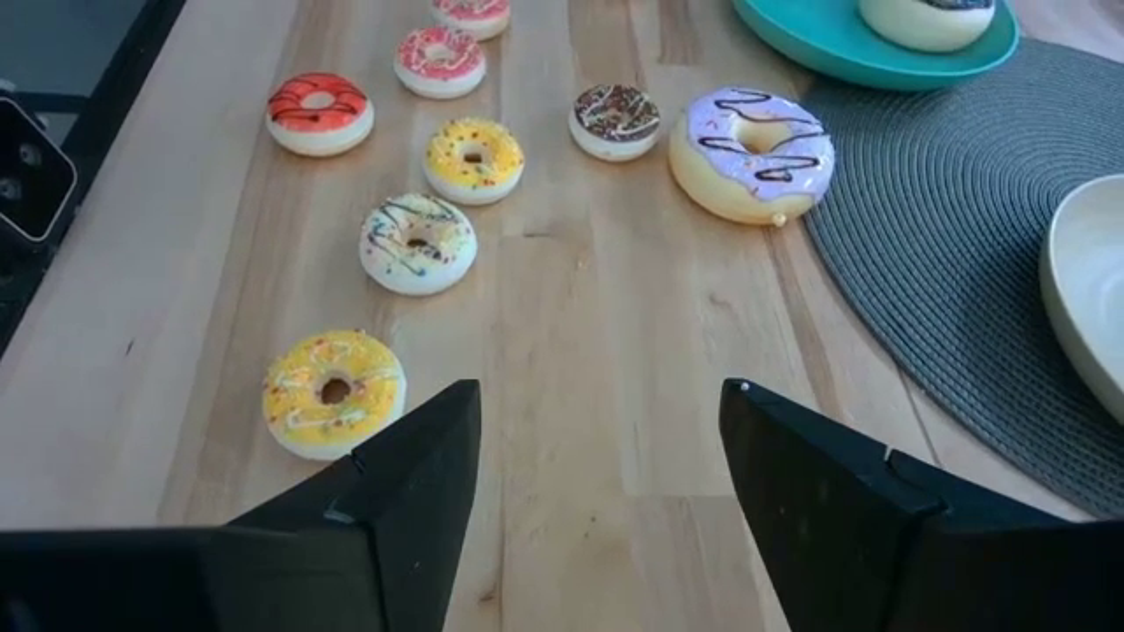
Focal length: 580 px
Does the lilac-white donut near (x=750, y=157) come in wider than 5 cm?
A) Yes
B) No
A
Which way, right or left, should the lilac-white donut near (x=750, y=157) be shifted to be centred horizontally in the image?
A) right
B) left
B
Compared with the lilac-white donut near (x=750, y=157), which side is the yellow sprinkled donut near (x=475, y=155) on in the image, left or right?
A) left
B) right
A
